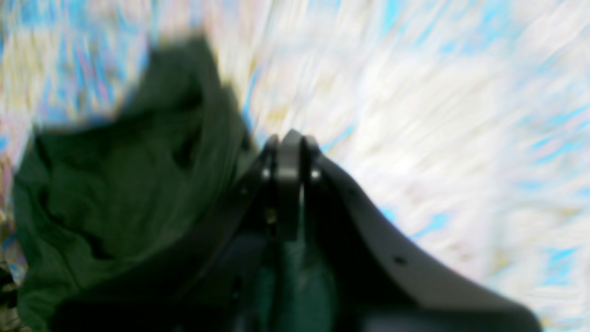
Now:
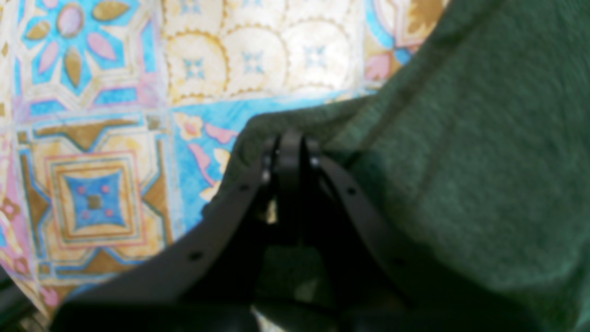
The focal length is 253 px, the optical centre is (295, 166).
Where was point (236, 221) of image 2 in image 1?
on the gripper
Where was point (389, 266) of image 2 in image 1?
on the gripper
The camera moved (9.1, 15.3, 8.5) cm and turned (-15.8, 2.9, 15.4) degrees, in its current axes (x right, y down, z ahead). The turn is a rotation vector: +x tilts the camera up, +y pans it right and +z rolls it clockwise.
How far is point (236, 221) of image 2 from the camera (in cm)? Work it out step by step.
Same point in image 1: it moves with the camera, so can't triangulate
Estimated depth ≈ 7.0 cm
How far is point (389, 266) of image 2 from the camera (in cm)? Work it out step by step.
Same point in image 1: it moves with the camera, so can't triangulate
Estimated depth ≈ 5.5 cm
